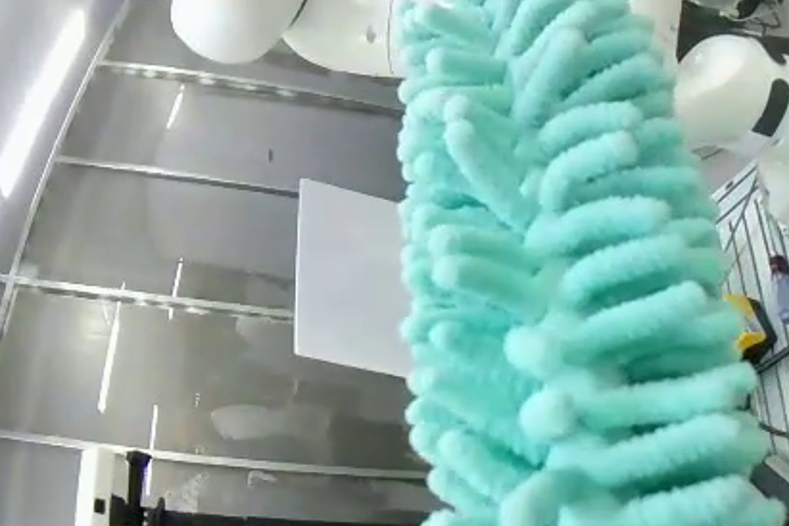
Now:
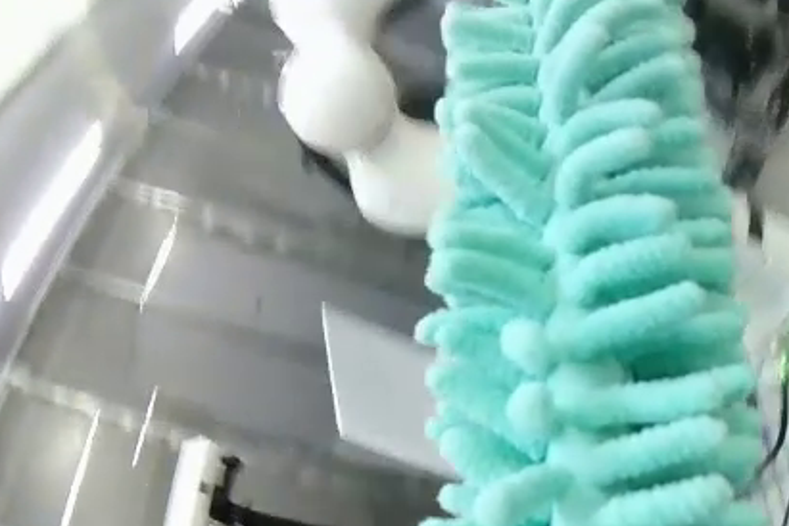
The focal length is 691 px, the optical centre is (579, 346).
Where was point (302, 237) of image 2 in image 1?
[306, 80]
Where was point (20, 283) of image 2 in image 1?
[17, 179]
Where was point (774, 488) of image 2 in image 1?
out of view
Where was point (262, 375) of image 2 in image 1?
[279, 227]
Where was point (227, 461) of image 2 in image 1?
[143, 459]
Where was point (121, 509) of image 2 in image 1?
[150, 389]
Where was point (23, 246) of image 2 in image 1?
[19, 144]
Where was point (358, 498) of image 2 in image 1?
hidden
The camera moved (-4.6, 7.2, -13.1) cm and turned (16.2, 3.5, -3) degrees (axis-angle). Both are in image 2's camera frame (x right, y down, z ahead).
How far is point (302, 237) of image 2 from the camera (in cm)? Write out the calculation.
Same point in image 1: (306, 80)
Lens distortion: too large to triangulate
Depth ≈ 352.1 cm
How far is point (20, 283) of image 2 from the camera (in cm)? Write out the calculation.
Same point in image 1: (17, 179)
Lens distortion: too large to triangulate
Depth ≈ 233.3 cm
